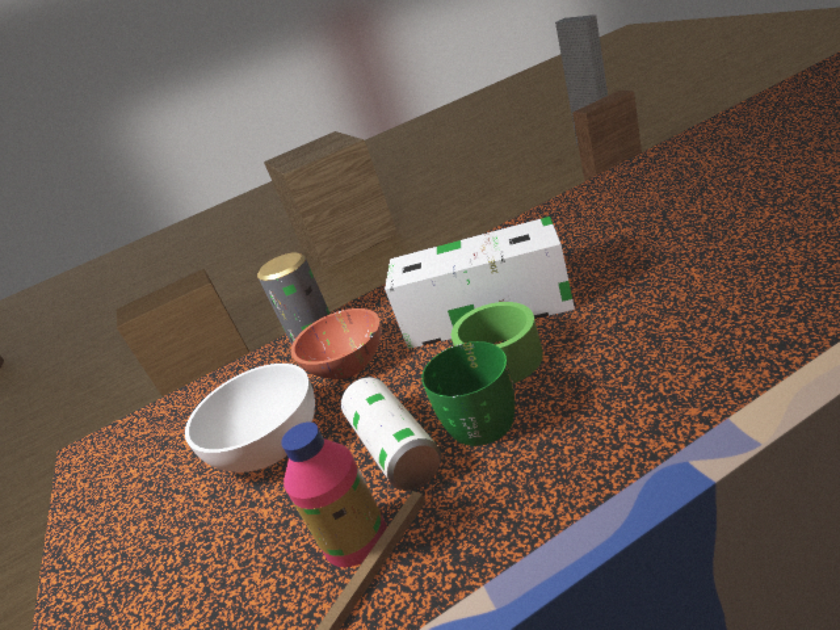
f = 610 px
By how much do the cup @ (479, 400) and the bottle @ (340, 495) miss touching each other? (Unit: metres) 0.09 meters
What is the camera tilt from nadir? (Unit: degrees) 61°
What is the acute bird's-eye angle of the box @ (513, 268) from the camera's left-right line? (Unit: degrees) 2°
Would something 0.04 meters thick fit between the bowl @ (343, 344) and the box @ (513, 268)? No
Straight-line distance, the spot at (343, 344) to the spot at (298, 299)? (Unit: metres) 0.08 meters
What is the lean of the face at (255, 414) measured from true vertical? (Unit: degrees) 45°
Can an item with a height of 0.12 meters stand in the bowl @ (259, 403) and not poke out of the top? No
